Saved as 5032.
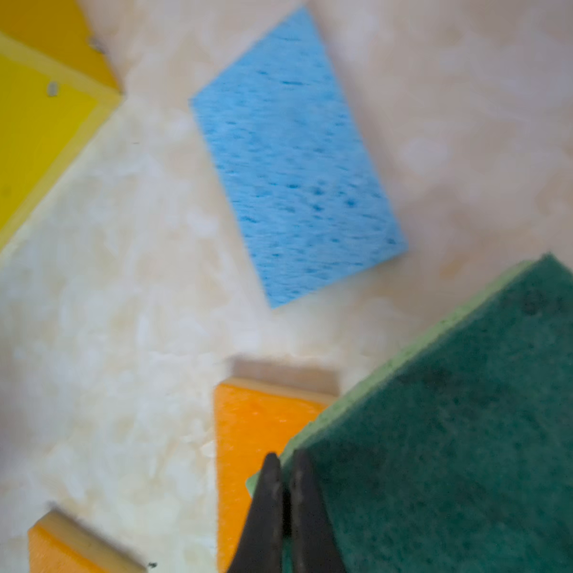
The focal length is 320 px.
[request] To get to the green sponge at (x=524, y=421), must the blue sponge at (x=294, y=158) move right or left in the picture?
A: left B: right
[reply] B
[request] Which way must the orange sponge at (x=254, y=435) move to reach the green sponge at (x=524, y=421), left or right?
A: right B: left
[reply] A
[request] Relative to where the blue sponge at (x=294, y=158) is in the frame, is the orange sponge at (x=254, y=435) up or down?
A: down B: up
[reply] A
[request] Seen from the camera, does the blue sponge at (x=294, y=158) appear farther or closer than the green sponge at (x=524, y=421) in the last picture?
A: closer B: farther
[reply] B
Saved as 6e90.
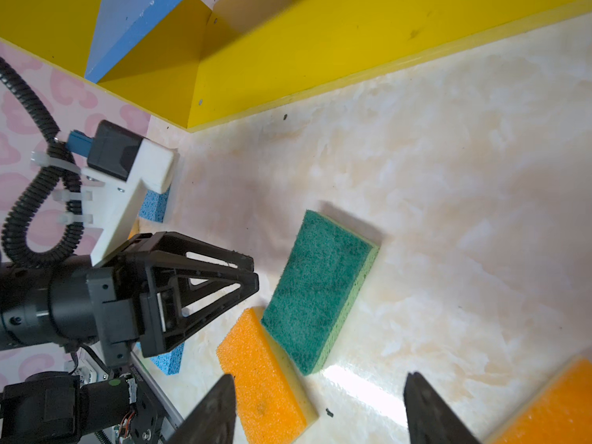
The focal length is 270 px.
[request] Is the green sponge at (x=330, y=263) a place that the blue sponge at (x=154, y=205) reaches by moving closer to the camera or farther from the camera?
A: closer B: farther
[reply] A
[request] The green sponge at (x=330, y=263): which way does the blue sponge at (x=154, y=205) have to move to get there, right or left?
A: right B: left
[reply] A
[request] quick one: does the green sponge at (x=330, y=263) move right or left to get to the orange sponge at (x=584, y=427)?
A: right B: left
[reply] A
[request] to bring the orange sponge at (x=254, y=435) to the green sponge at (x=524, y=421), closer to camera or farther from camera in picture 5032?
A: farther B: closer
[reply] B
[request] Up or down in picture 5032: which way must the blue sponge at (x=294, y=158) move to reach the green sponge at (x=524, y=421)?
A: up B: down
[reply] B
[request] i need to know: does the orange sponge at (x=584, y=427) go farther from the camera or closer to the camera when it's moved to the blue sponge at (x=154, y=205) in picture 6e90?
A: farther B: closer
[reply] A
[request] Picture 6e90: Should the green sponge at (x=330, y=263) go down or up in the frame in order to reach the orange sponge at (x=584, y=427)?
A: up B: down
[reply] B
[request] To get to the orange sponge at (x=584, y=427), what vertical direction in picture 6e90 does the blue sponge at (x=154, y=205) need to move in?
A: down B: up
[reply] A
